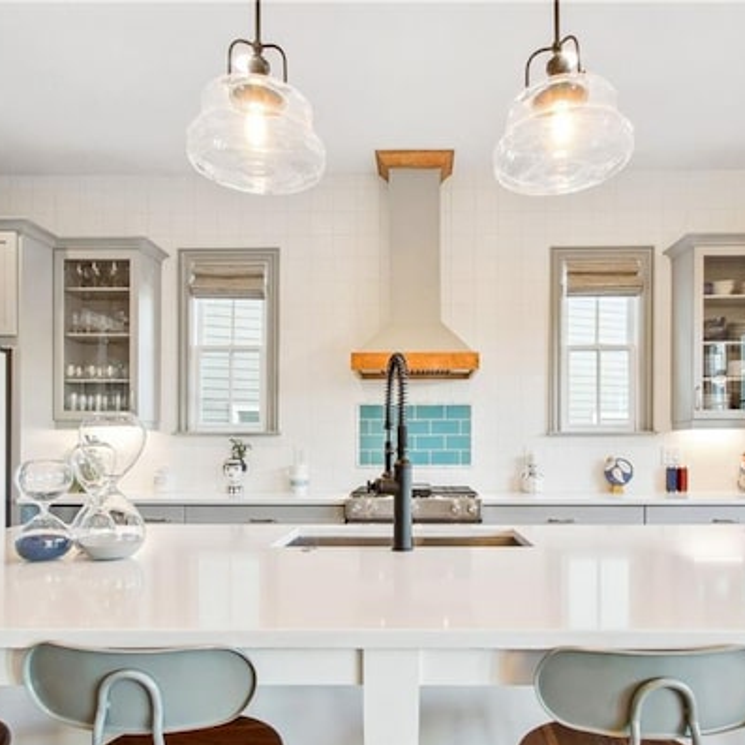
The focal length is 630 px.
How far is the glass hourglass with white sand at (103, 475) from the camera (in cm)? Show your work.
Edge pixels: (108, 413), (107, 560)
True size ≈ 38.6 cm
Size in the image = √((108 − 107)² + (560 − 413)²) = 147 px
Depth = focal length × true size ÷ size in the image = 630 × 38.6 ÷ 147 = 165.4 cm
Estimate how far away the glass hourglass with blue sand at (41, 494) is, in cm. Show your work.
Edge pixels: (44, 459), (42, 562)
True size ≈ 27.0 cm
Size in the image = √((44 − 42)² + (562 − 459)²) = 103 px
Depth = focal length × true size ÷ size in the image = 630 × 27.0 ÷ 103 = 165.1 cm
